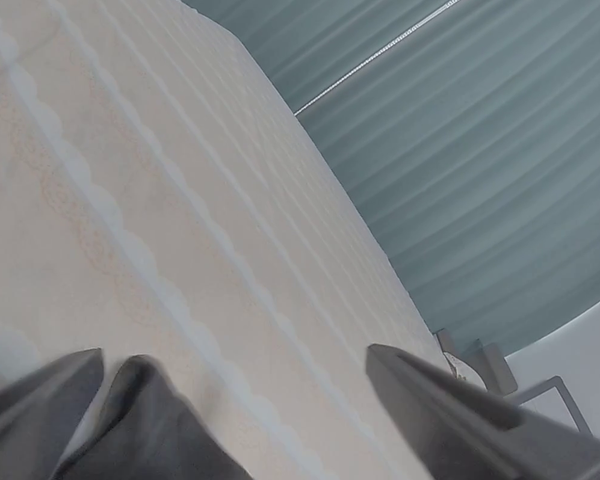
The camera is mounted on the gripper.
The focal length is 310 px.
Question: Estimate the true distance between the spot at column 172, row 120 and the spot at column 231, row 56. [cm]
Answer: 52.9 centimeters

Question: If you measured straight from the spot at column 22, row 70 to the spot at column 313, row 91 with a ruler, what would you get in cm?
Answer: 126.2 centimeters

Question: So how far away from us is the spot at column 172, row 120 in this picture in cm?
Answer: 23.5 centimeters

